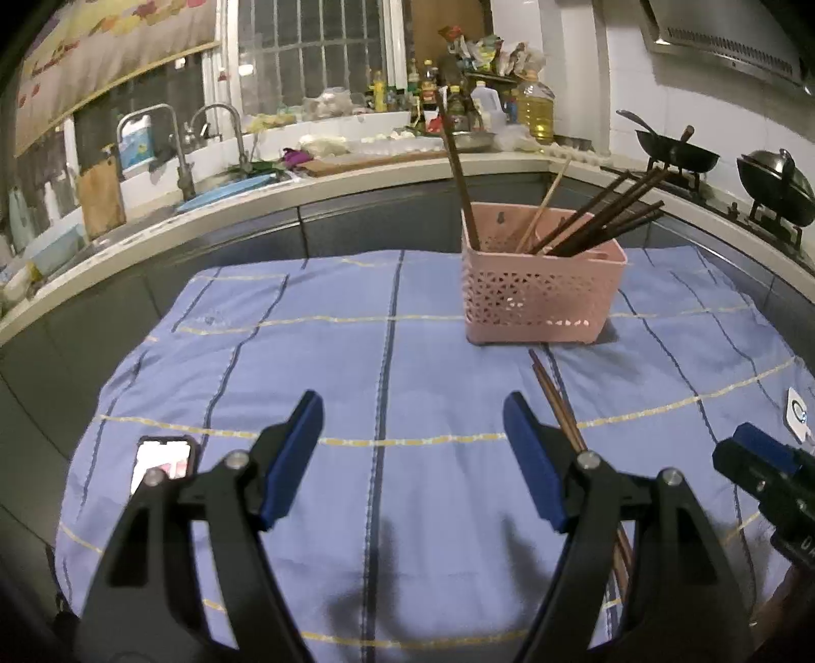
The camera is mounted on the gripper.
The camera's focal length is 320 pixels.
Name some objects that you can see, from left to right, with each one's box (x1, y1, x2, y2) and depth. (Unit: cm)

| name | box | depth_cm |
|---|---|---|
| silver faucet | [116, 104, 196, 201] | 68.8 |
| smartphone | [130, 436, 197, 495] | 19.8 |
| blue tray | [176, 174, 275, 213] | 66.7 |
| silver faucet | [189, 102, 253, 174] | 78.4 |
| wooden cutting board | [300, 151, 446, 177] | 66.1 |
| pink plastic basket | [463, 202, 627, 344] | 28.3 |
| white plastic jug | [471, 81, 506, 133] | 94.8 |
| cooking oil bottle | [517, 70, 555, 144] | 87.2 |
| brown wooden chopstick | [549, 170, 668, 257] | 24.6 |
| brown wooden chopstick | [564, 200, 664, 257] | 20.5 |

